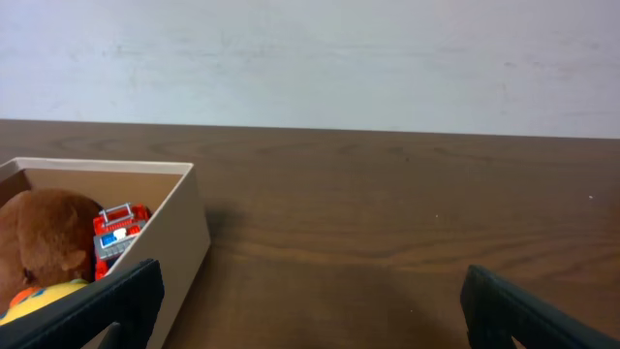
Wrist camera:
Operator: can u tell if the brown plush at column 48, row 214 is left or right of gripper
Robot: Left.
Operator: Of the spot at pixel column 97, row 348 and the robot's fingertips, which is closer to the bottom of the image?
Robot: The spot at pixel column 97, row 348.
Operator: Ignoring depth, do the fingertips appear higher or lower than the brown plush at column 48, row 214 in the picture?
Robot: Lower.
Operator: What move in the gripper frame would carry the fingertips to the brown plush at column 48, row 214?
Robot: 217 mm left, 69 mm down and 149 mm forward.
